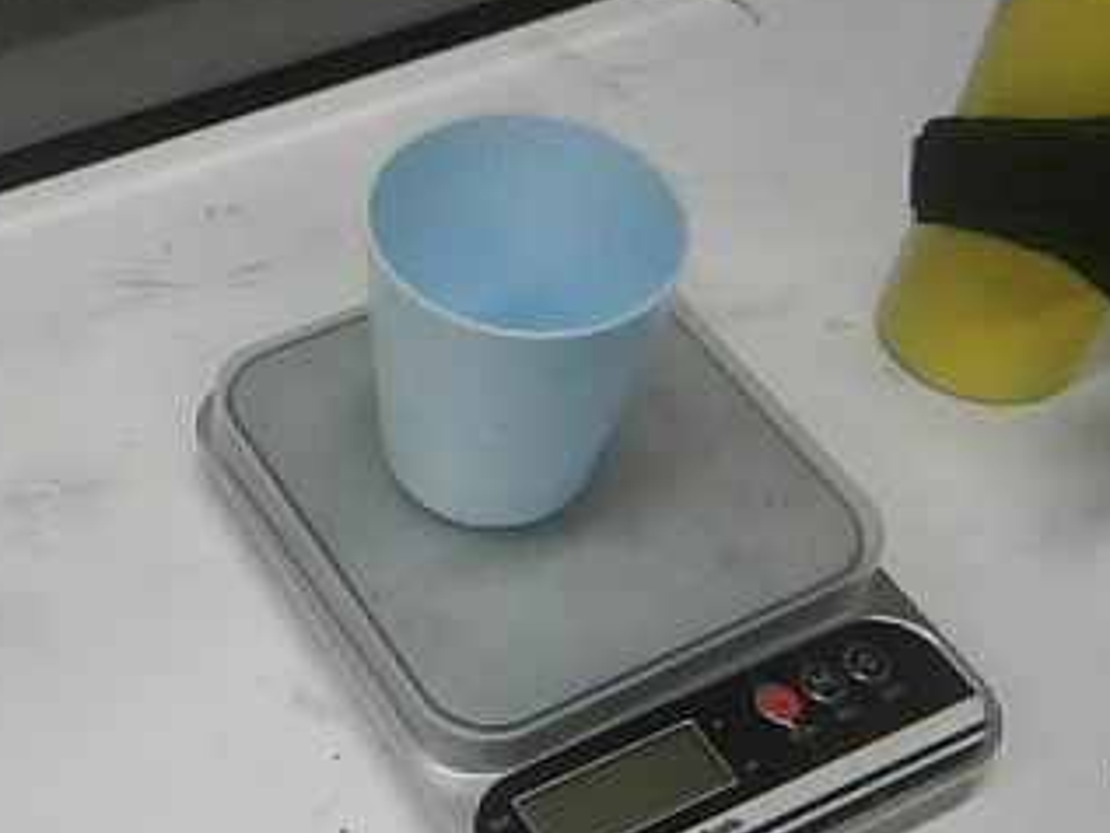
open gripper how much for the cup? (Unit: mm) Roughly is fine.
66
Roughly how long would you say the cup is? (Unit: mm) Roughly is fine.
99
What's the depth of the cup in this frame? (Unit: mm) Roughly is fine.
432
